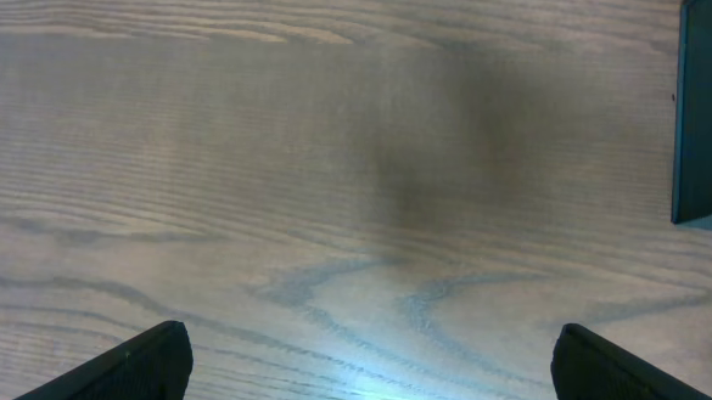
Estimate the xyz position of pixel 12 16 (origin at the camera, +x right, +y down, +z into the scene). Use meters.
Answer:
(-0.352, -0.189, 0.416)

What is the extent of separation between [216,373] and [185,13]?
0.325 metres

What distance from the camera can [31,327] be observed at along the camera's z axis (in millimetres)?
333

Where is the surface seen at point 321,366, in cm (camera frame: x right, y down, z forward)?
(-2.5, 12.2, 28.7)

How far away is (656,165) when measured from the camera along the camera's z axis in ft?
0.919

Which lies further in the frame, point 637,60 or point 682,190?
point 637,60

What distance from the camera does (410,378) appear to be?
0.902 feet

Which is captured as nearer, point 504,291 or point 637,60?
point 504,291

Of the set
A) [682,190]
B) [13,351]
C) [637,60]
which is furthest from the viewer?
[13,351]

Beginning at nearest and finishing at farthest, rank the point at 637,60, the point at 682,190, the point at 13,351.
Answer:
the point at 682,190
the point at 637,60
the point at 13,351

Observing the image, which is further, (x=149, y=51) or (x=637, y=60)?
(x=149, y=51)

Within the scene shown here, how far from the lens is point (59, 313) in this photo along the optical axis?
1.090 ft

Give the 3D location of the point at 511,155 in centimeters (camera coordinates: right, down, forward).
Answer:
(12.0, -3.5, 30.0)

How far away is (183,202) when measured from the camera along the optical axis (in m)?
0.336

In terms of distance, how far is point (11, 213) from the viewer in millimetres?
362

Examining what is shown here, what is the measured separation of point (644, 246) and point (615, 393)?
0.252m

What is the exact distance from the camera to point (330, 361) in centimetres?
28.7

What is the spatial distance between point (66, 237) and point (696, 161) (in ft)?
1.612

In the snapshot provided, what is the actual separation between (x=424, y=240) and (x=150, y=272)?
8.80 inches

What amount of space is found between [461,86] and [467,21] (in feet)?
0.201

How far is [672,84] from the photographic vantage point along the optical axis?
292mm

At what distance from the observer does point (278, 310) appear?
302 millimetres

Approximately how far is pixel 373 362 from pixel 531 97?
0.774 ft
